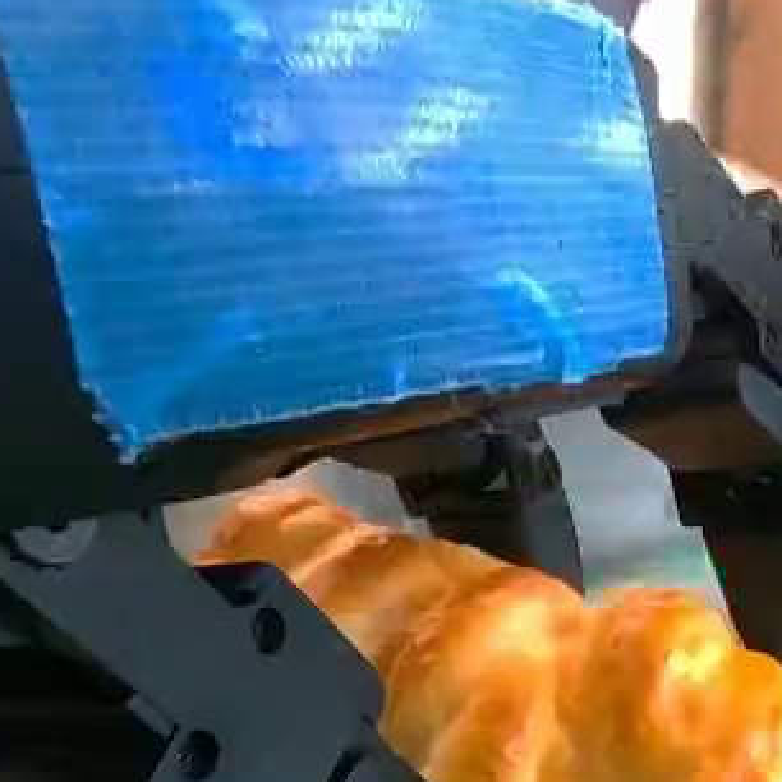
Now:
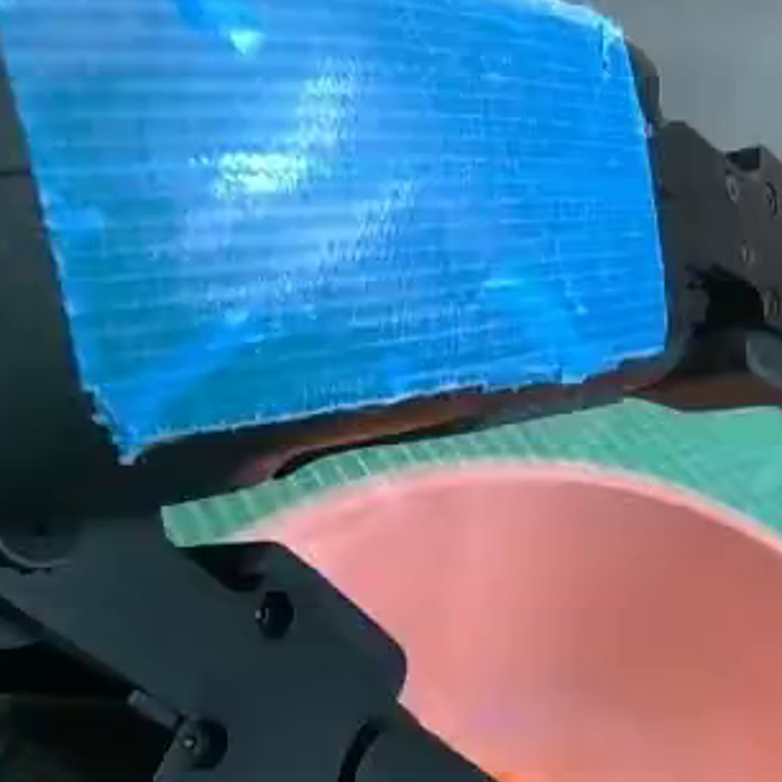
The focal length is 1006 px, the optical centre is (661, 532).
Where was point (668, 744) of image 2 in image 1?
out of view
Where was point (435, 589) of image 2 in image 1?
hidden
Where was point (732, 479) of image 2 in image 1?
hidden
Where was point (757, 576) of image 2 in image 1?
out of view
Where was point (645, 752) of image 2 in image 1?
out of view
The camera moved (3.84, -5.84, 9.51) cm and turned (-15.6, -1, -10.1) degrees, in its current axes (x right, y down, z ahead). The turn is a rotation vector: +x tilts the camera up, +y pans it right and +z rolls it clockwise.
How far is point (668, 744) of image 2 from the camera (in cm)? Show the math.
Same point in image 1: out of view, so can't triangulate
Depth ≈ 30.8 cm
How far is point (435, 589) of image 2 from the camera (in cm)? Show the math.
Same point in image 1: hidden, so can't triangulate
Depth ≈ 28.9 cm
